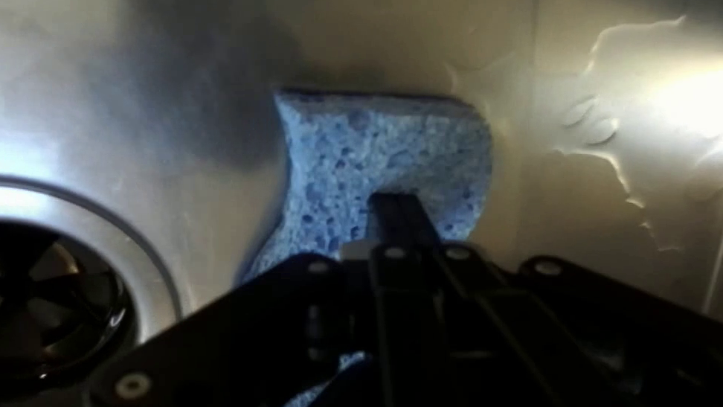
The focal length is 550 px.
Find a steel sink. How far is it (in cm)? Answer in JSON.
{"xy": [334, 1], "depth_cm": 15.5}
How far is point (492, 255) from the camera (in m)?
0.207
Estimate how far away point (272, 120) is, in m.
0.166
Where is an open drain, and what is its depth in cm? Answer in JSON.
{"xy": [153, 268], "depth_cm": 17.9}
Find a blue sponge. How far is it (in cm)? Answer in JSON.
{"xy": [349, 165], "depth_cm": 16.5}
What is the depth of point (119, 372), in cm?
8.8
